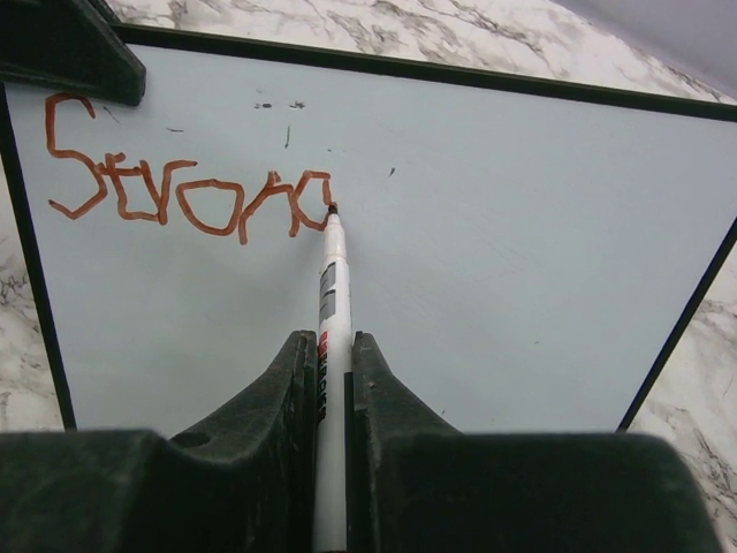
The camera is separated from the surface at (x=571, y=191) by 0.201 meters.
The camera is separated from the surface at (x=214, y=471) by 0.042 meters.
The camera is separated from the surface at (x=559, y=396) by 0.260 meters.
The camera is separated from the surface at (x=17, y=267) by 0.307 meters.
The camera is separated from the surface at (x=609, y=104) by 0.184 meters.
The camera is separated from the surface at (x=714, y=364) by 0.375 meters.
